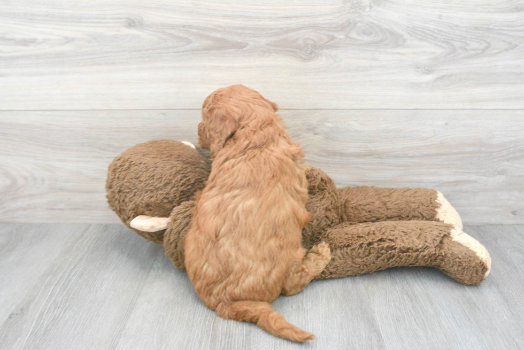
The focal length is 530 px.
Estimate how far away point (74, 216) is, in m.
0.808
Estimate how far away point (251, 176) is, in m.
0.580
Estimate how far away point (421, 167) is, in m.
0.751
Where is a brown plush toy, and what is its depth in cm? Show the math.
Position in the image: (333, 212)
Edges: (108, 180), (485, 249)
Size in pixels = sqrt((485 - 108)^2 + (249 - 180)^2) = 383 px
Real size ≈ 47.0 cm
Distance = focal length * real size / size in pixels = 530 * 47.0 / 383 = 65.0 cm
